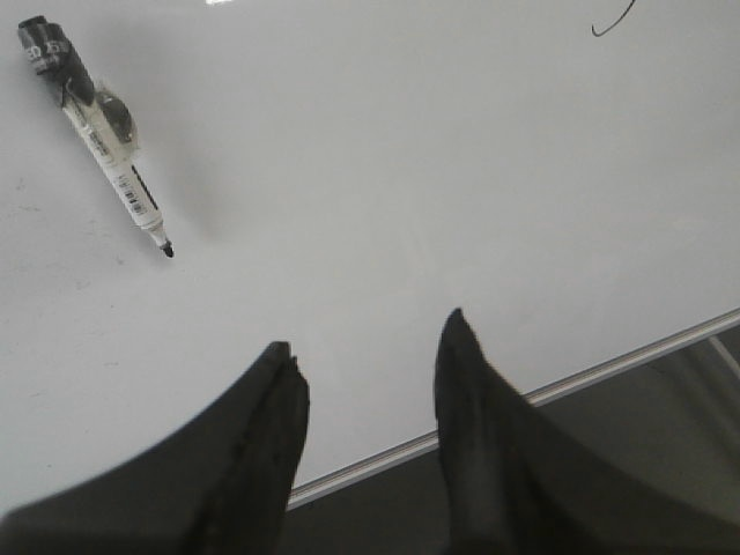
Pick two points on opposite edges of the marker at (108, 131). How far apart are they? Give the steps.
True size: about 2.7 cm
Endpoints: (87, 146), (130, 117)
Apparent size = sqrt((130 - 87)^2 + (146 - 117)^2) = 52 px
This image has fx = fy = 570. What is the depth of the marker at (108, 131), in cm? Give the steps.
Depth = focal length * true size / apparent size = 570 * 2.7 / 52 = 29.6 cm
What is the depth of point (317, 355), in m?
0.407
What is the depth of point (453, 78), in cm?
35.6
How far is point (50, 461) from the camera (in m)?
0.374
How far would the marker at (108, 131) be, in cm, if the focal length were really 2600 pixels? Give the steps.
Depth = focal length * true size / apparent size = 2600 * 2.7 / 52 = 135.0 cm
